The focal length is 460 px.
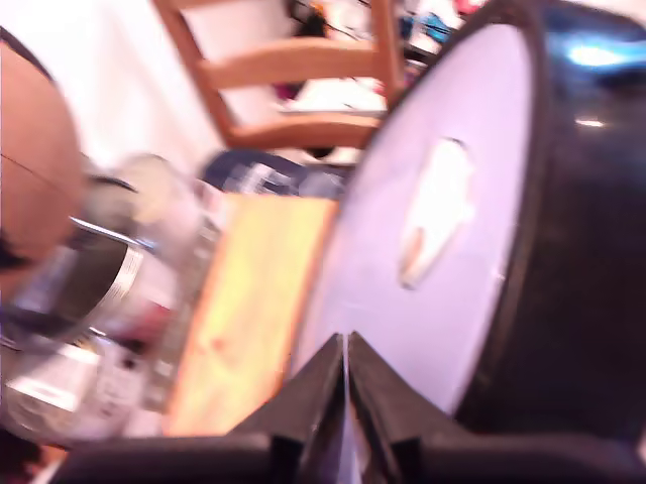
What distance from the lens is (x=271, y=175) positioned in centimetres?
70.6

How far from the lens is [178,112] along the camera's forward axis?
747 mm

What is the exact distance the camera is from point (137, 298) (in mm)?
438

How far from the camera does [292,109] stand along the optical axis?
3.682 ft

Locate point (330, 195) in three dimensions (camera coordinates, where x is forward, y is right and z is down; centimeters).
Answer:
(66.5, 0.6, -6.6)

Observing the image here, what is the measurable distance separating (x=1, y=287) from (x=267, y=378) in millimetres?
253

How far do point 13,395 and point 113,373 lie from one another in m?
0.085

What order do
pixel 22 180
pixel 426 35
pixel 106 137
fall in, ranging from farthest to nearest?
1. pixel 426 35
2. pixel 106 137
3. pixel 22 180

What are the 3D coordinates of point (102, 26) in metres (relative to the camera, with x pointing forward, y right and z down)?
(0.602, -0.294, -0.281)

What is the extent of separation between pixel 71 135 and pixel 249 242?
25.9cm

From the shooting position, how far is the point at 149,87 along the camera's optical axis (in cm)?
68.6

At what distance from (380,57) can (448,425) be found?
595 mm

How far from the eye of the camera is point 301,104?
112.1 centimetres

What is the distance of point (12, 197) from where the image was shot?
0.932 ft

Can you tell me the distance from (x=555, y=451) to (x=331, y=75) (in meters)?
0.646

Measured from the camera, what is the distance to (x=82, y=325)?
420 mm

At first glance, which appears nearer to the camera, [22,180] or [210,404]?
[22,180]

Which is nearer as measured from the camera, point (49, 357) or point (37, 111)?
point (37, 111)

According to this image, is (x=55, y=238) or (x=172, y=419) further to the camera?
(x=172, y=419)

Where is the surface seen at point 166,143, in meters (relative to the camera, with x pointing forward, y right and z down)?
(0.726, -0.254, -0.154)

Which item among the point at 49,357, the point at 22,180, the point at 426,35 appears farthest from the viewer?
the point at 426,35

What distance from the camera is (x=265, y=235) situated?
1.830 ft

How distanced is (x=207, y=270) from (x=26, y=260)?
9.26 inches
